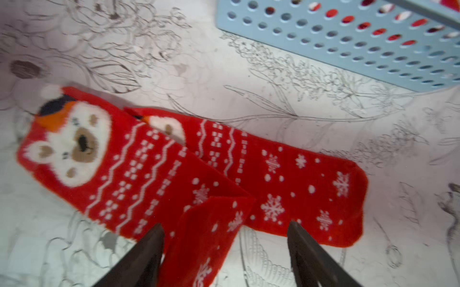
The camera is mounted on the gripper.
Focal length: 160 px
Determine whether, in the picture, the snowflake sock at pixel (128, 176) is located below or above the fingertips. above
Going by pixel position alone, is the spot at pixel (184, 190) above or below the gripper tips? above
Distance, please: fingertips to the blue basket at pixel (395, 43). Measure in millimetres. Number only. 200
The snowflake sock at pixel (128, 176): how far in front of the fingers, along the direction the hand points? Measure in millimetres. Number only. 38
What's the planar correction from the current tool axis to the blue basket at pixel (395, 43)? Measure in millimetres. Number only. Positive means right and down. 146, -96
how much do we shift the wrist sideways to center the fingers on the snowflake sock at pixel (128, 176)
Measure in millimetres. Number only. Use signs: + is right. -77
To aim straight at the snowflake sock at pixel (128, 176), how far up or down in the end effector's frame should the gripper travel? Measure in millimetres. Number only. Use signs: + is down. -8
